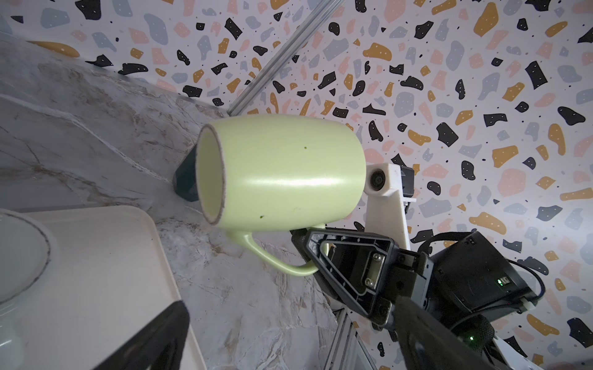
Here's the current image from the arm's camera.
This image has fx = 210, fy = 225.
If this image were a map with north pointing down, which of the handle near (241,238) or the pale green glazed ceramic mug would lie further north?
The handle.
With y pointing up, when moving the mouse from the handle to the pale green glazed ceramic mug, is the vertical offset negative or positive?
Positive.
